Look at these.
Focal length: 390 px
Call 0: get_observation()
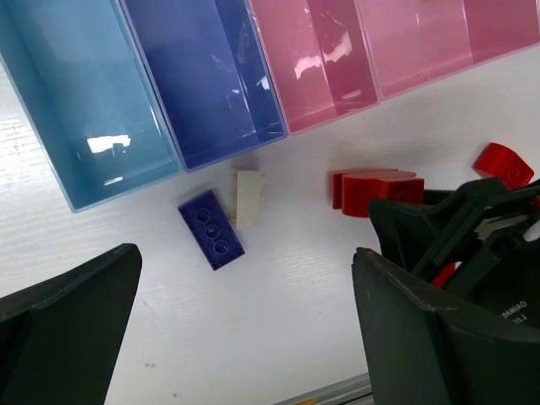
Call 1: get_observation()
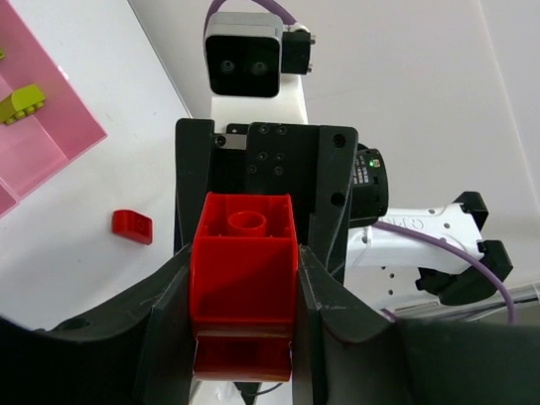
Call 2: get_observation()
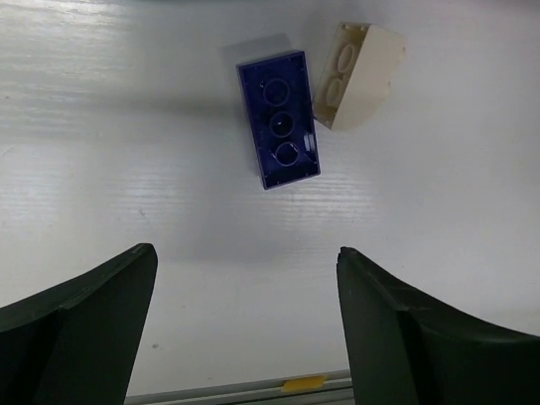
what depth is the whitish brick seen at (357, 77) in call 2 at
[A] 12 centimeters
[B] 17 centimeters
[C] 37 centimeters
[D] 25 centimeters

[B] 17 centimeters

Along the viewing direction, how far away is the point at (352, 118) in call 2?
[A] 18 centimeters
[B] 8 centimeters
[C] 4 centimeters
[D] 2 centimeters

[A] 18 centimeters

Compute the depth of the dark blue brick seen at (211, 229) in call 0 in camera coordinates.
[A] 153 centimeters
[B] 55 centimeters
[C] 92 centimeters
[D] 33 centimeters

[D] 33 centimeters

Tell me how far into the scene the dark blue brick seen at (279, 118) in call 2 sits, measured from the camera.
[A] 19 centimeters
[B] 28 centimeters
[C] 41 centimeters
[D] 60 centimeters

[A] 19 centimeters

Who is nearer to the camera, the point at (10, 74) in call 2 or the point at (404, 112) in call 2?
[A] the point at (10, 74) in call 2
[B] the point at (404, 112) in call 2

[A] the point at (10, 74) in call 2

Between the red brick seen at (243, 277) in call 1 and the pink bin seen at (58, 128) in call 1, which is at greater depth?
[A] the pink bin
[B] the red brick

[A] the pink bin

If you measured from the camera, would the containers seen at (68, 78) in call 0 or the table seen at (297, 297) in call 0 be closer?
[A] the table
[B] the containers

[B] the containers

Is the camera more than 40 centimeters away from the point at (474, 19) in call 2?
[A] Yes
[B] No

[B] No

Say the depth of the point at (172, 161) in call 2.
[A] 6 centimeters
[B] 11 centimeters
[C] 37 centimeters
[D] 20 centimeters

[D] 20 centimeters

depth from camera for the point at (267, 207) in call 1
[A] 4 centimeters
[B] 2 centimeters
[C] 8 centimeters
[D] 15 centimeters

[D] 15 centimeters

